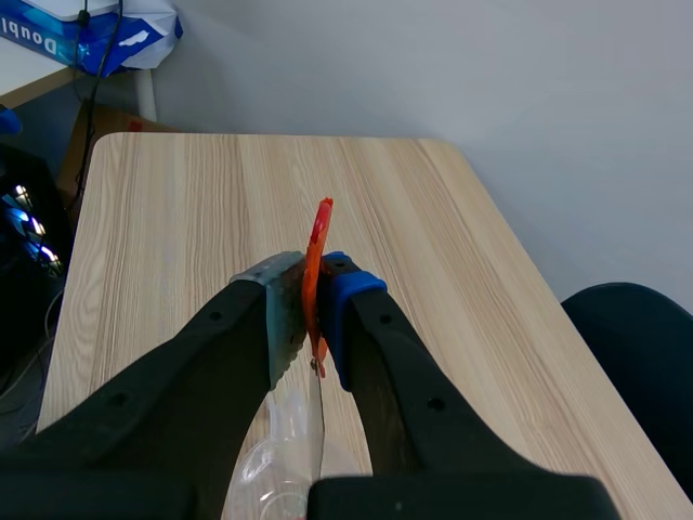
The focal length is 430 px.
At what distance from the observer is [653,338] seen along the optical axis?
0.500m

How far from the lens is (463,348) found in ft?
1.617

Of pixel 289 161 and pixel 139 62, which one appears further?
pixel 139 62

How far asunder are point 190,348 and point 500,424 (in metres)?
0.436

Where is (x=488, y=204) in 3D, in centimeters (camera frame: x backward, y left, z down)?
(-68.5, -22.0, -8.7)

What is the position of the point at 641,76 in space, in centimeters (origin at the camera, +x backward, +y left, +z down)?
(-60.7, -42.0, -26.5)

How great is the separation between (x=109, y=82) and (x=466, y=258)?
83.9 centimetres

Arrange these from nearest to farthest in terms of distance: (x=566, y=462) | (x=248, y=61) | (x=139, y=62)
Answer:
(x=566, y=462) < (x=139, y=62) < (x=248, y=61)

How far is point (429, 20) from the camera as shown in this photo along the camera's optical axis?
2.142ft

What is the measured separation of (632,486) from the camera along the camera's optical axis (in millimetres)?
422

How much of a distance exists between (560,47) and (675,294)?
1.755 ft

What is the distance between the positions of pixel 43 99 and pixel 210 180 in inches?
25.88

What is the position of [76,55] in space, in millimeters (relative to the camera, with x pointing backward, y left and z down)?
(-677, 448, -328)

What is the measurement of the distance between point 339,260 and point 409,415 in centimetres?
6.4

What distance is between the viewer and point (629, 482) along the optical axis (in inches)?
16.68

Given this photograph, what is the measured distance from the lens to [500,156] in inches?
29.76

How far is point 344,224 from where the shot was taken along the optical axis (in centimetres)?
58.9

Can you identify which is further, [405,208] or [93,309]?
[405,208]

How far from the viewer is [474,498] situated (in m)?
0.043

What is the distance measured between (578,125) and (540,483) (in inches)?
29.81

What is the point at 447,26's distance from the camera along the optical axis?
65.0 cm

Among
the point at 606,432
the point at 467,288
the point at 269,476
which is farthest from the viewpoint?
the point at 467,288
